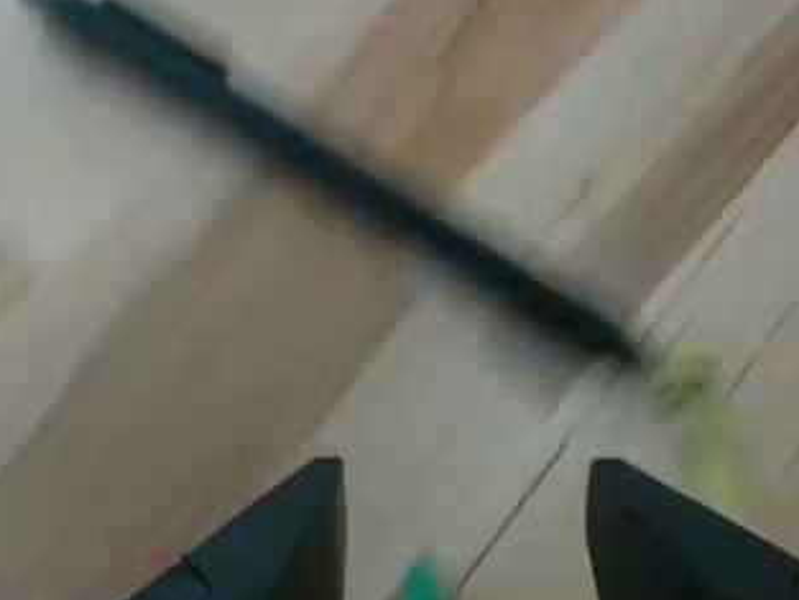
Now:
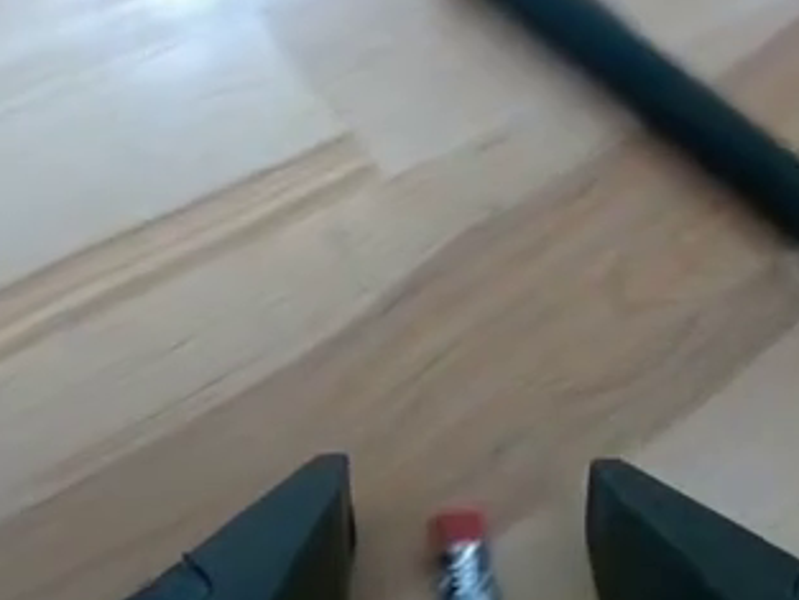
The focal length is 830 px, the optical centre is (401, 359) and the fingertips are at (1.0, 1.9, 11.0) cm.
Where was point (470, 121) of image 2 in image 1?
[115, 186]
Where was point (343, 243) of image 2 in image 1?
[27, 341]
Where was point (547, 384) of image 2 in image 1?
[219, 412]
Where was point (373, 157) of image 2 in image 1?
[32, 252]
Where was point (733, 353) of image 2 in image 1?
[355, 357]
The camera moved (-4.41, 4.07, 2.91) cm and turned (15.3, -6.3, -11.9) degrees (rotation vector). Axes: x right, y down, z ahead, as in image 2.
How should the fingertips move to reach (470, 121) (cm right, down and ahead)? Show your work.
Same point in image 1: (115, 186)
Lens distortion: small
Without the rotation = (115, 186) rotated by (-15.3, 6.3, 11.9) degrees = (237, 368)
Parallax in y = 368 - 121 = 247 px
Pixels from centre = 368 - 359 = 9 px
Depth = (focal length * move down - pixels from centre * move ahead) / parallax = (830 * 4.07 - 9 * 2.91) / 247 = (3378.1 - 26.19) / 247 = 3351.91 / 247 = 13.6 cm
Right of the camera = (x - centre x) * depth / focal length = (470 - 401) * 13.6 / 830 = 1.1 cm
Down from the camera = (y - centre y) * depth / focal length = (121 - 359) * 13.6 / 830 = -3.9 cm
Offset = (right, down, depth) - fingertips = (1.1, -3.9, 13.6) - (1.0, 1.9, 11.0) = (0.1, -5.8, 2.6) cm
Between the fingers? no
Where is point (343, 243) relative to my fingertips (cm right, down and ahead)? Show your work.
Same point in image 1: (27, 341)
Lens distortion: small
Without the rotation = (27, 341) rotated by (-15.3, 6.3, 11.9) degrees = (115, 494)
Parallax in y = 494 - 243 = 251 px
Pixels from centre = 494 - 359 = 135 px
Depth = (focal length * move down - pixels from centre * move ahead) / parallax = (830 * 4.07 - 135 * 2.91) / 251 = (3378.1 - 392.85) / 251 = 2985.25 / 251 = 11.9 cm
Right of the camera = (x - centre x) * depth / focal length = (343 - 401) * 11.9 / 830 = -0.8 cm
Down from the camera = (y - centre y) * depth / focal length = (243 - 359) * 11.9 / 830 = -1.7 cm
Offset = (right, down, depth) - fingertips = (-0.8, -1.7, 11.9) - (1.0, 1.9, 11.0) = (-1.8, -3.6, 0.9) cm
Between the fingers? no
